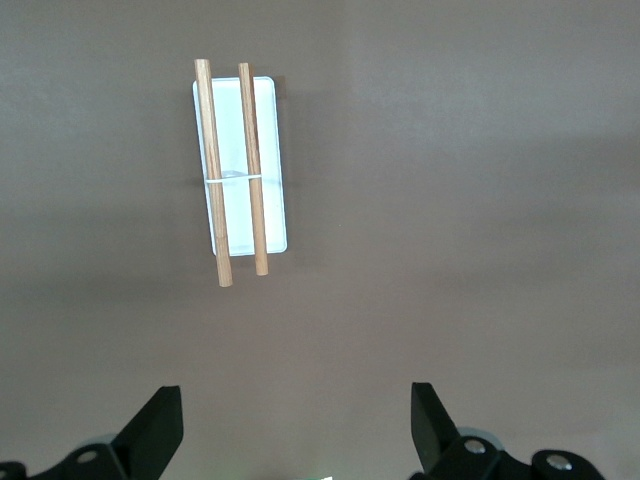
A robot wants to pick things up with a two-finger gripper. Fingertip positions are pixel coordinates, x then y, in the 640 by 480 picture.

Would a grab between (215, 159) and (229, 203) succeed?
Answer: No

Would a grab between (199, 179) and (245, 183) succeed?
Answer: Yes

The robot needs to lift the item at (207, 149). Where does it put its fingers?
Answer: [[201, 179], [244, 178]]

